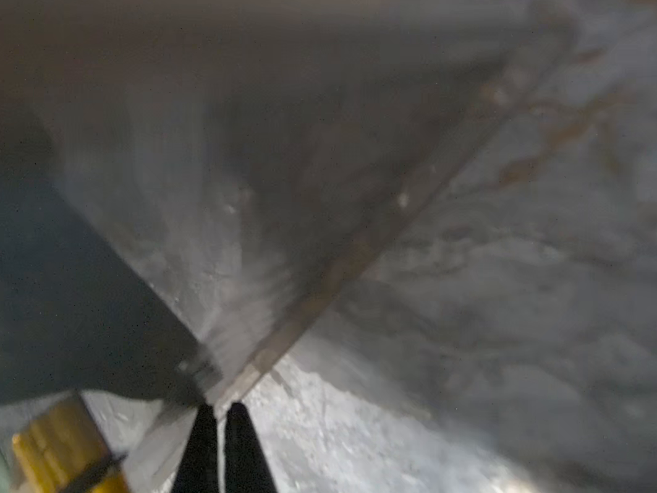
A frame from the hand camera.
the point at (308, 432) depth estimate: 4.7 in.
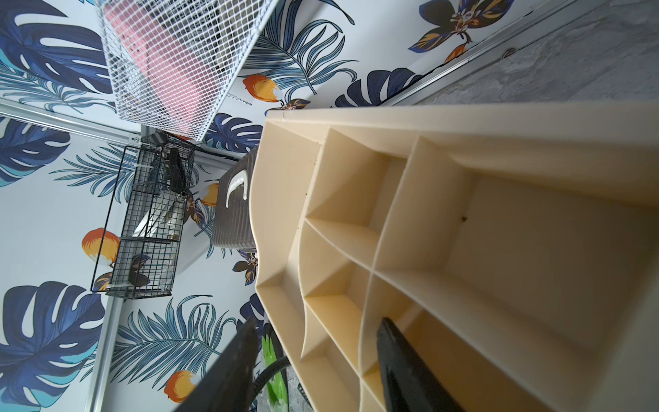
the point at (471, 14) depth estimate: 12.6 in.
